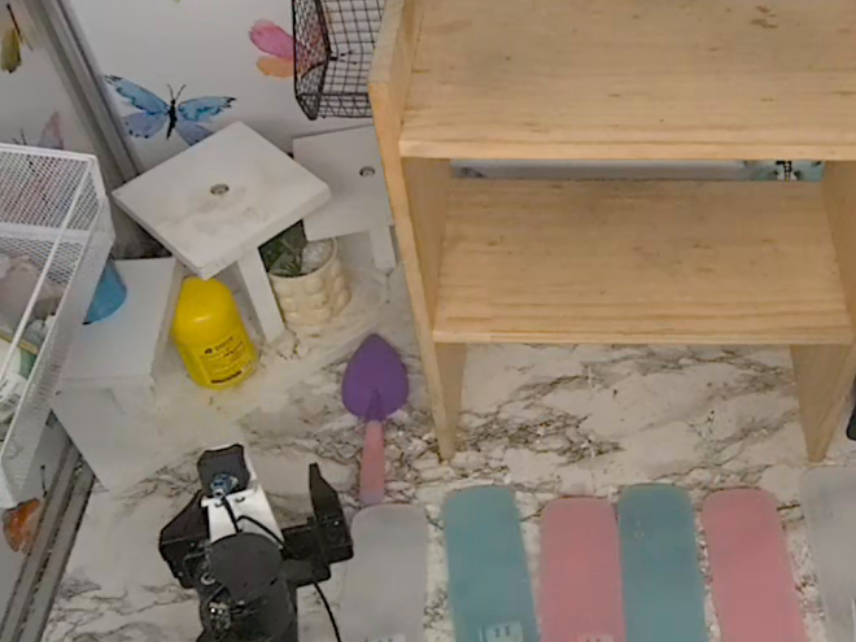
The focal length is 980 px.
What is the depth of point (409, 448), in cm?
103.3
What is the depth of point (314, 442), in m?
1.04
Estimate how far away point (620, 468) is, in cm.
101.9
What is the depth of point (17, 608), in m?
0.97
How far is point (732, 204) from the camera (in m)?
0.96
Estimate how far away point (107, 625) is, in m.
0.91
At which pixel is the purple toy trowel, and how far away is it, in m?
(376, 384), 1.088 m
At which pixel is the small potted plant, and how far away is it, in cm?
(308, 276), 106.7 cm
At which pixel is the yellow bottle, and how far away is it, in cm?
(212, 335), 99.4 cm
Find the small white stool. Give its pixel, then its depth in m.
(217, 204), 0.942 m
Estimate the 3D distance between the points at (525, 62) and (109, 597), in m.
0.64
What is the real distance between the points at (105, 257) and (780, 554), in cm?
67.6
